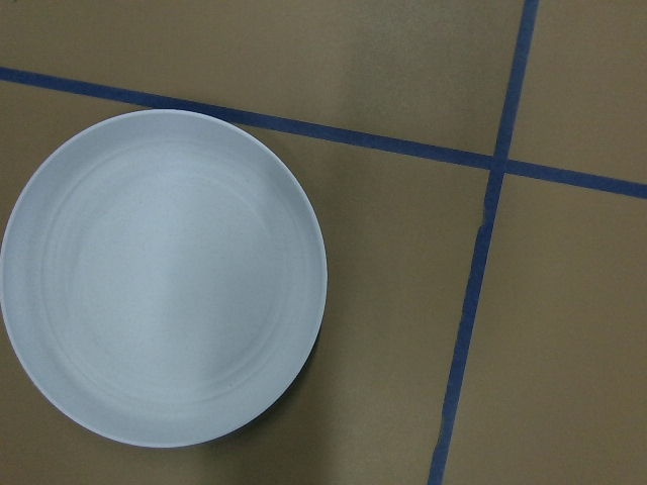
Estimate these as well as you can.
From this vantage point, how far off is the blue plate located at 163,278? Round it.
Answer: Its depth is about 13 inches.
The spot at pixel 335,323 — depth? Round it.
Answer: About 13 inches from the camera.
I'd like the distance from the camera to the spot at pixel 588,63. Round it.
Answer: 13 inches from the camera.
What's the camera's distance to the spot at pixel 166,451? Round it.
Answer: About 13 inches from the camera.
